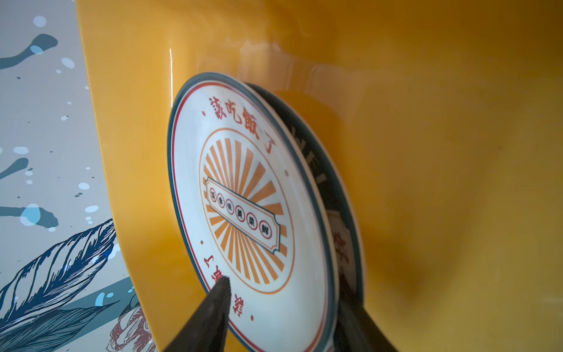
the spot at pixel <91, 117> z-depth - 276 millimetres
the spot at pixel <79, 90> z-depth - 259 millimetres
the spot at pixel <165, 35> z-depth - 168 millimetres
